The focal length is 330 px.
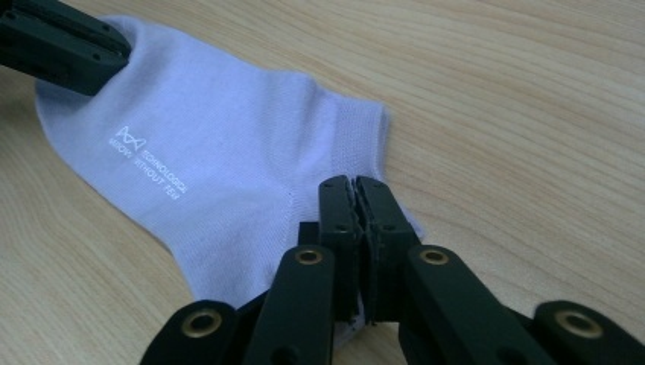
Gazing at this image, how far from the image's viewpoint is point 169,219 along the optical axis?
4.30 inches

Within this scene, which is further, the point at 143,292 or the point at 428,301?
the point at 143,292

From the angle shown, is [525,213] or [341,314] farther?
[525,213]

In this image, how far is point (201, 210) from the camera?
10.6cm

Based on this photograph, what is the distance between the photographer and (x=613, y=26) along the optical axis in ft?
0.47

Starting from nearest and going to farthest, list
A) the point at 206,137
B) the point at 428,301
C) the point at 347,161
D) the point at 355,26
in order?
1. the point at 428,301
2. the point at 347,161
3. the point at 206,137
4. the point at 355,26

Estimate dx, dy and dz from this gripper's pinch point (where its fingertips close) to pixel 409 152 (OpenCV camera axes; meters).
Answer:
(0.025, -0.018, 0.015)

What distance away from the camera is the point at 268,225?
0.322 feet

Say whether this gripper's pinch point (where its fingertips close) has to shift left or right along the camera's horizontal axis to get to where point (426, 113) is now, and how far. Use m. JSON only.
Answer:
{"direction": "right", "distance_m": 0.034}

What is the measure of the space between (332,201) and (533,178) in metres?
0.08

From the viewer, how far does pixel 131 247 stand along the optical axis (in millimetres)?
124

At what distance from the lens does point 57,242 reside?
129 millimetres

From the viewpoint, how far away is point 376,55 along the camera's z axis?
0.15 m

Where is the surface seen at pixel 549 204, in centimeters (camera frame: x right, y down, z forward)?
(7.8, 0.8, 11.3)

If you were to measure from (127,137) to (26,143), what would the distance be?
63mm

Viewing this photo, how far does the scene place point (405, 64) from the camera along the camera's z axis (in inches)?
5.79

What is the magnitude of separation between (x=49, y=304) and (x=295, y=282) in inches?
4.42

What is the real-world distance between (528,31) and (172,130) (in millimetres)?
161

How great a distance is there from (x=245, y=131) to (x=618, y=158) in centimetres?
13.4

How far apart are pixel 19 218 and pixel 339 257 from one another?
0.14m

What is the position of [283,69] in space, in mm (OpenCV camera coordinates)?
(-18, -53, 154)

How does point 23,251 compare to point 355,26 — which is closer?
point 23,251

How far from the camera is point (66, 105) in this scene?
0.15m

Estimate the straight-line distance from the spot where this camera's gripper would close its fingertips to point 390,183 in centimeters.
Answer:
1.8

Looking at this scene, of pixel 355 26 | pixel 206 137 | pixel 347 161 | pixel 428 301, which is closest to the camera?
pixel 428 301

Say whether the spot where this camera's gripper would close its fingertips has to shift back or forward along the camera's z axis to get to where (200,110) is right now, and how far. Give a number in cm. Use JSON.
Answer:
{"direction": "forward", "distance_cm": 2.4}

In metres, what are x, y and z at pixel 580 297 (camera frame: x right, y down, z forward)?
(0.078, 0.035, 0.100)
